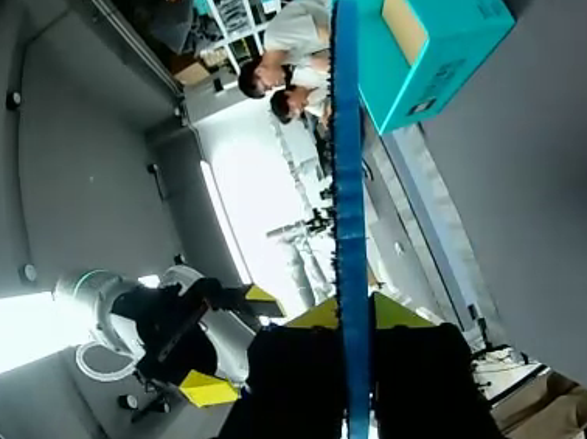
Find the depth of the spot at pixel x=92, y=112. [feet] 11.4 ft
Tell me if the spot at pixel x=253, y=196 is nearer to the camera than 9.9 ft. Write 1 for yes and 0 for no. 0
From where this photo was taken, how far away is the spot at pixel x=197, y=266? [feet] 16.3 ft
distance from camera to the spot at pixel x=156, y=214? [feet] 15.2 ft
